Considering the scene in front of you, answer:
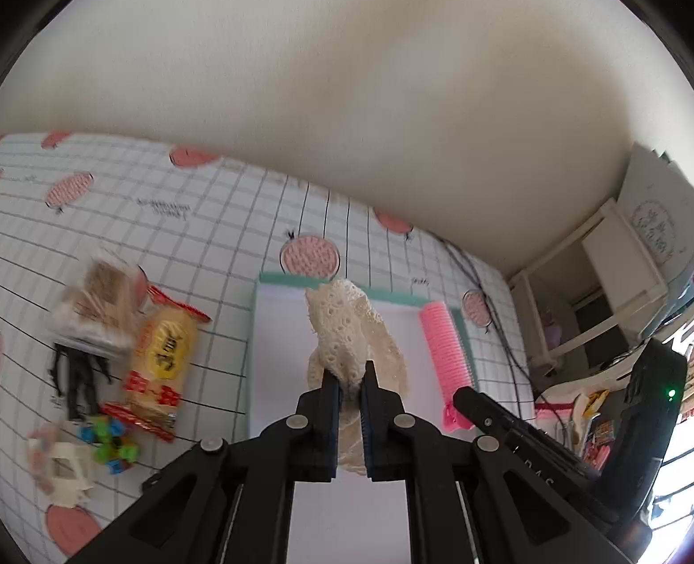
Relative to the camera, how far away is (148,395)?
0.416 ft

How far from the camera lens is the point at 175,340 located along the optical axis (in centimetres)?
15.5

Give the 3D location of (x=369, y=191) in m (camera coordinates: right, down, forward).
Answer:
(0.035, -0.144, 0.415)

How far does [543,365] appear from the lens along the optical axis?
0.400m

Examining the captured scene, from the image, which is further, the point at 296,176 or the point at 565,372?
the point at 565,372

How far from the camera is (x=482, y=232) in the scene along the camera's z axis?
0.466 metres

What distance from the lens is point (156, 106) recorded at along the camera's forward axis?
0.879 ft

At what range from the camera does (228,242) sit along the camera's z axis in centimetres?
24.5

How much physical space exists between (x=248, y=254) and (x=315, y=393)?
0.615 ft

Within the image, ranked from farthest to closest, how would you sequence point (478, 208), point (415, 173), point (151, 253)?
point (478, 208) > point (415, 173) > point (151, 253)

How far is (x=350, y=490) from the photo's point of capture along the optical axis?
16.9 centimetres

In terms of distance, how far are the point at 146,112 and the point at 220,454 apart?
46.4 cm

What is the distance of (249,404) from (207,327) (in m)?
0.076

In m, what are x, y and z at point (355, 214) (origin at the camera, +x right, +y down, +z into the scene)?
(0.011, -0.088, 0.349)

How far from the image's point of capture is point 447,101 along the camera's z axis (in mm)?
290

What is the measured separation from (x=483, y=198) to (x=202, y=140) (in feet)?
1.516

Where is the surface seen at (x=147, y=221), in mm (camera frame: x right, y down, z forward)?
(-198, -63, 214)

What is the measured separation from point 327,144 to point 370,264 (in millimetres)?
189

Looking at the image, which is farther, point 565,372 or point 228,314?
point 565,372

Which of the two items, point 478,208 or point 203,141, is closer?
point 203,141

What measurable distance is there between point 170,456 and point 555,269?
71.2cm

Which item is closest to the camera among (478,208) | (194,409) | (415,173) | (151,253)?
(194,409)

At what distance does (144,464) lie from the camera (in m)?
0.117
